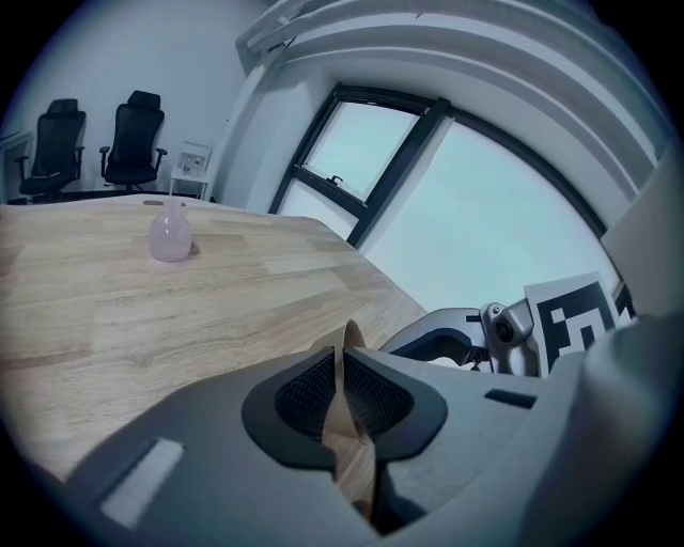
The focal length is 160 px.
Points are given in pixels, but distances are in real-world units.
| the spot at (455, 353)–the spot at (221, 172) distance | 239.7 cm |
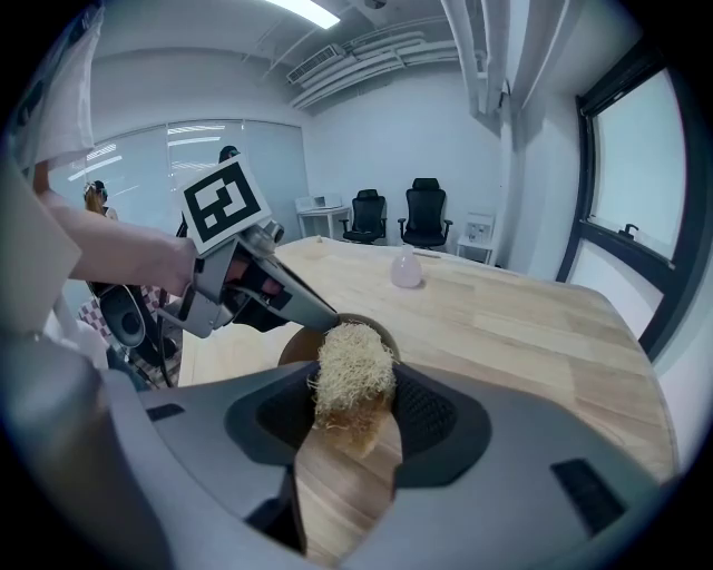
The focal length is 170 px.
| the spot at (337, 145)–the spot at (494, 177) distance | 246.4 cm |
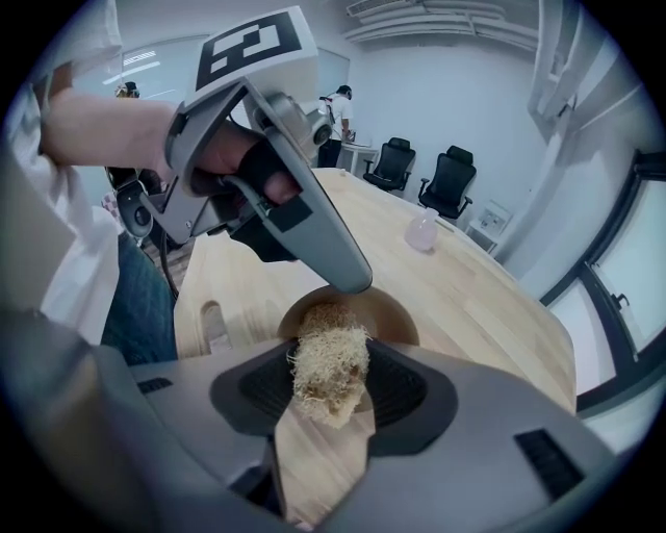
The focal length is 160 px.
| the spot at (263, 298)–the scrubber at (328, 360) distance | 17.6 cm |
